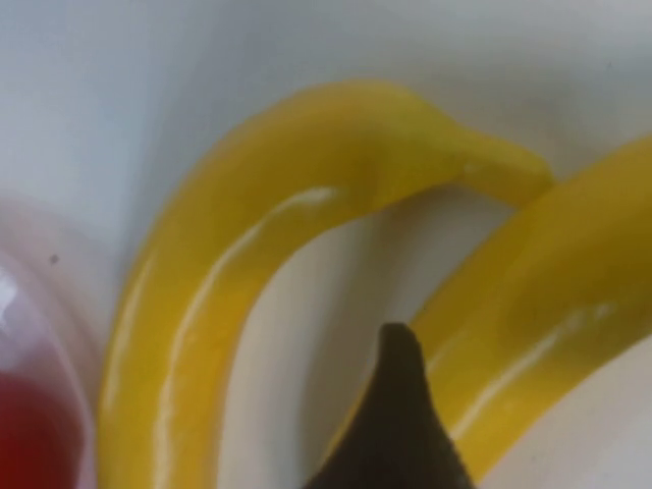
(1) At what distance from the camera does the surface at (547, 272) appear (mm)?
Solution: 139 millimeters.
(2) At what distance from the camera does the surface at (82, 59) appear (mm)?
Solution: 226 millimeters.
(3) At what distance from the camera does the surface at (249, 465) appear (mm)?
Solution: 220 millimeters.
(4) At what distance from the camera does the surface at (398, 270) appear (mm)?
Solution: 194 millimeters.
